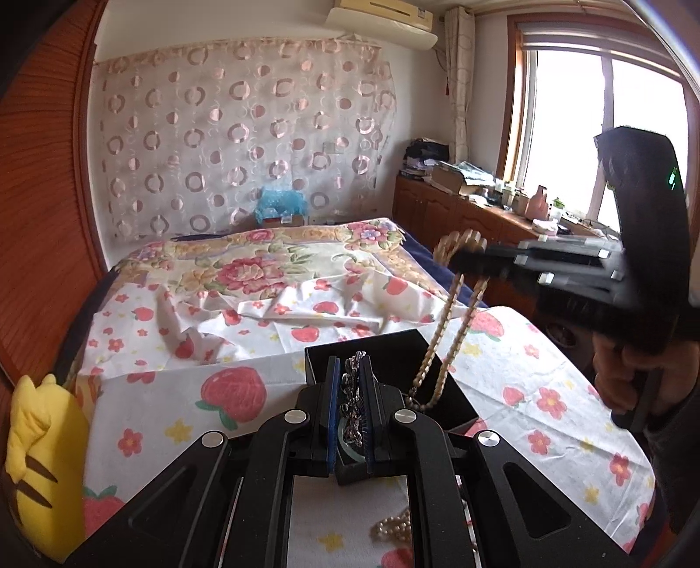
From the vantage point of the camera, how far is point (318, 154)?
180.5cm

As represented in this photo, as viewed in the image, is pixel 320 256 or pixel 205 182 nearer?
pixel 320 256

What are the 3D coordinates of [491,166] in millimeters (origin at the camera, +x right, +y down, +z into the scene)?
(1067, -989, 1653)

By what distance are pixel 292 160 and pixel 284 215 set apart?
16.96 inches

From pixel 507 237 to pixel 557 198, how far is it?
46.4cm

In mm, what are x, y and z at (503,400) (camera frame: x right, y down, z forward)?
(192, 129, 279)

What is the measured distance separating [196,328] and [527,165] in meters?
2.208

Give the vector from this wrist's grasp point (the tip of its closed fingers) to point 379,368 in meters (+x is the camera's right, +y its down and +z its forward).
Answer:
(0.034, 0.048, 0.173)

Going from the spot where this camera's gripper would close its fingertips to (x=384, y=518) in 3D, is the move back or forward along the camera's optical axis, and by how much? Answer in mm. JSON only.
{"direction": "forward", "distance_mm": 39}

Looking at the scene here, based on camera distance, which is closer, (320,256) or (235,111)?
(320,256)

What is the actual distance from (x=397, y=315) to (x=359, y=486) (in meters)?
0.629

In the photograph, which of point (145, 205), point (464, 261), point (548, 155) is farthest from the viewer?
point (145, 205)

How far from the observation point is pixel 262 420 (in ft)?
0.796

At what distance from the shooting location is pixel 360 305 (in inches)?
33.66

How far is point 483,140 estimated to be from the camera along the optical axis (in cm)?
163.4

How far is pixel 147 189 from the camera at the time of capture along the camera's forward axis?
1.401 m

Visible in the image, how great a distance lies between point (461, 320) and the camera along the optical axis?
0.407 meters

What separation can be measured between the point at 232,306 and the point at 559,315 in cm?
83.6

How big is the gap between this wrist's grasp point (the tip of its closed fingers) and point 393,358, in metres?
0.180

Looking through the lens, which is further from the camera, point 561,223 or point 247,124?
point 247,124

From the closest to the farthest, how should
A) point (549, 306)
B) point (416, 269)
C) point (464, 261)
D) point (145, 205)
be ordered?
point (549, 306) < point (464, 261) < point (416, 269) < point (145, 205)

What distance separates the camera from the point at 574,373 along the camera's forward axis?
311 mm

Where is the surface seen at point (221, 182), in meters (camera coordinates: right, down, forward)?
(-0.912, -0.816, 1.633)

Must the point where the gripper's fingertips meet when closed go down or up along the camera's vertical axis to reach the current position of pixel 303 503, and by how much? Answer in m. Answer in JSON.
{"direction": "down", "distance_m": 0.141}

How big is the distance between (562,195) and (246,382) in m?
2.006

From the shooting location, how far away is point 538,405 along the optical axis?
268 mm

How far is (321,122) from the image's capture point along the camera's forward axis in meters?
1.661
